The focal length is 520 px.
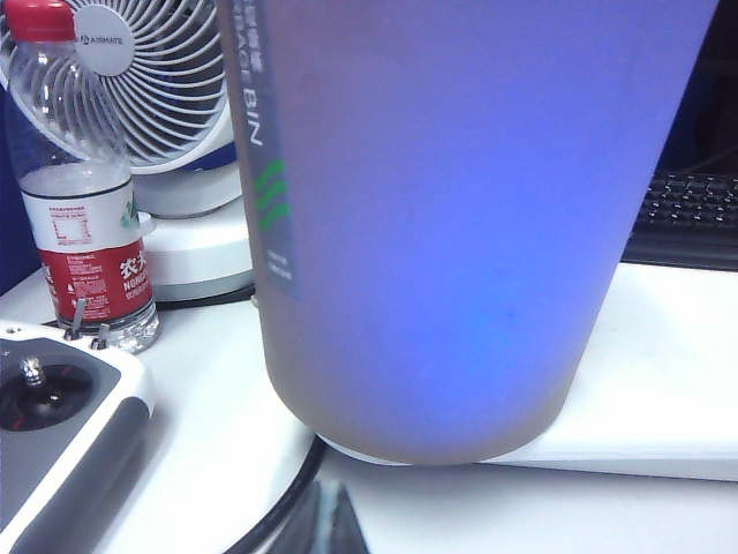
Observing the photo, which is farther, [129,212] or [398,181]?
[129,212]

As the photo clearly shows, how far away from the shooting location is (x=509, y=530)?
25.9cm

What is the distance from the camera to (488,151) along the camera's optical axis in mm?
158

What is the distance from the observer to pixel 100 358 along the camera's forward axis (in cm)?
29.3

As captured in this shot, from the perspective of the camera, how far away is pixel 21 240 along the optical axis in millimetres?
445

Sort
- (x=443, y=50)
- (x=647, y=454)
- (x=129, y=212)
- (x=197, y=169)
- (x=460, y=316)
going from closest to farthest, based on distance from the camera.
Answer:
(x=443, y=50), (x=460, y=316), (x=647, y=454), (x=129, y=212), (x=197, y=169)

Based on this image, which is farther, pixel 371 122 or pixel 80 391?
pixel 80 391

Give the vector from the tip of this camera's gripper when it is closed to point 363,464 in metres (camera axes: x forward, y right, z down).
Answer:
(0.195, 0.001, 0.065)

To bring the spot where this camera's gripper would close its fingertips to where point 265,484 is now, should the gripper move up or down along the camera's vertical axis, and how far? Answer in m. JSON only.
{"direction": "down", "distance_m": 0.070}

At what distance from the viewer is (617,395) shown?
271mm

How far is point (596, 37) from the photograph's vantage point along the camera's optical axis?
147 mm

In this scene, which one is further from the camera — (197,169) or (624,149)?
(197,169)

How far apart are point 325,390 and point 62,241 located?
21.4 centimetres

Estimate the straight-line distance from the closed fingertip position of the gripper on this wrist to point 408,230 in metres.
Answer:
0.095

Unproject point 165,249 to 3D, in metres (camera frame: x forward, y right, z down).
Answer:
(0.412, -0.167, -0.022)

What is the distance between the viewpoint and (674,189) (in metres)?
0.457

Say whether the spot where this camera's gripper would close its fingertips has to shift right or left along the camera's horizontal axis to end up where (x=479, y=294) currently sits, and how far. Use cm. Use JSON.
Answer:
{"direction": "right", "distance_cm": 4.5}

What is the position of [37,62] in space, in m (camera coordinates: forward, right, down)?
(0.291, -0.190, -0.120)

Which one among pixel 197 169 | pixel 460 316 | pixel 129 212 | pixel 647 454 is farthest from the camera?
pixel 197 169

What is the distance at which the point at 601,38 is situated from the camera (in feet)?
0.484

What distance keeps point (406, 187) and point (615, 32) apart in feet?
0.238

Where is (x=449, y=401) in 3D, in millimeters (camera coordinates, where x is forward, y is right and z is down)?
(211, 28, 49)

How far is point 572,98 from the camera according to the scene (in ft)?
0.507

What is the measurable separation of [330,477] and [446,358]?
124 millimetres

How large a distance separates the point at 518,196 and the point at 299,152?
7.2 cm

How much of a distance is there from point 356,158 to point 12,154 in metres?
0.256

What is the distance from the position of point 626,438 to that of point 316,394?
14.7cm
